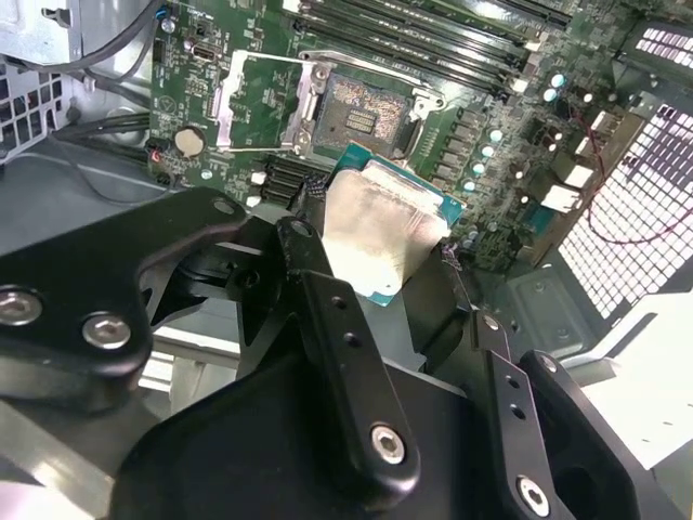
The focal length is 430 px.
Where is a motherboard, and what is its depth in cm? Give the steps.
Location: (474, 94)
Opposite edges: (152, 136), (611, 136)
Apparent size = 611 - 152 = 459 px
True size ~ 31.9 cm
Depth = focal length * true size / apparent size = 430 * 31.9 / 459 = 29.9 cm
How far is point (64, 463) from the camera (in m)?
0.055
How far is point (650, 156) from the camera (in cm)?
25.3
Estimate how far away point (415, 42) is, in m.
0.269
